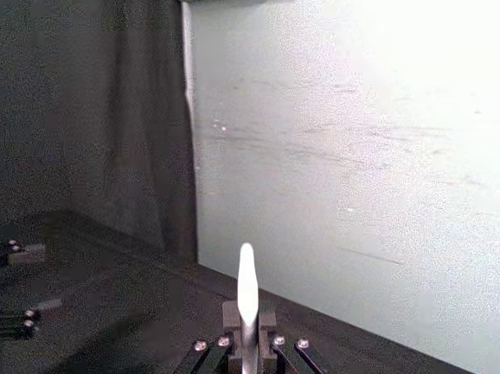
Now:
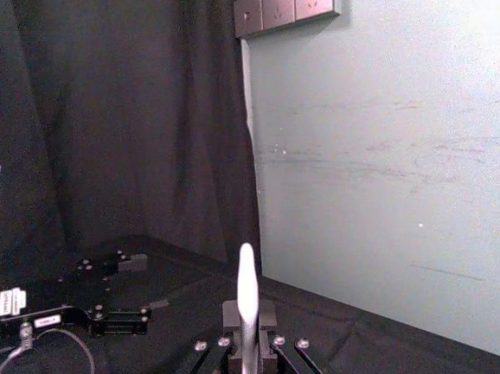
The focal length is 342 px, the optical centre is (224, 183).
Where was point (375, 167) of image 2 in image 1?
[312, 149]
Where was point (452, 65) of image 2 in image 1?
[391, 50]
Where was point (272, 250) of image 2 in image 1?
[208, 228]
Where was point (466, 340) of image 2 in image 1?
[381, 318]
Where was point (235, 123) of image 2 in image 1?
[173, 94]
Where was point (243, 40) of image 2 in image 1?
[184, 2]
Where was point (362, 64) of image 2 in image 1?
[306, 41]
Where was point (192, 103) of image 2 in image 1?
[126, 68]
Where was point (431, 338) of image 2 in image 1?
[342, 328]
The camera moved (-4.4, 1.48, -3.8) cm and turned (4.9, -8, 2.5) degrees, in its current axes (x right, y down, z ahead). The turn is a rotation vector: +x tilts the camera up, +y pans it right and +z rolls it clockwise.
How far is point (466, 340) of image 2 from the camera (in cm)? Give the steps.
Match in image 1: (381, 318)
Lens distortion: small
Without the rotation = (381, 318) rotated by (-4.9, 8, -2.5) degrees = (459, 357)
Parallax in y = 357 - 340 = 17 px
Pixels from centre = 357 - 183 = 174 px
Depth = (focal length * move down - pixels from centre * move ahead) / parallax = (342 * 1.48 - 174 * (-3.8)) / 17 = (506.16 - (-661.2)) / 17 = 1167.36 / 17 = 68.7 cm
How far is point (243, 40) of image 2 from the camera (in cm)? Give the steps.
Match in image 1: (184, 2)
Lens distortion: small
Without the rotation = (184, 2) rotated by (-4.9, 8, -2.5) degrees = (226, 40)
Parallax in x = 226 - 243 = -17 px
Pixels from centre = 226 - 224 = 2 px
Depth = (focal length * move right - pixels from centre * move ahead) / parallax = (342 * (-4.4) - 2 * (-3.8)) / (-17) = (-1504.8 - (-7.6)) / (-17) = -1497.2 / (-17) = 88.1 cm
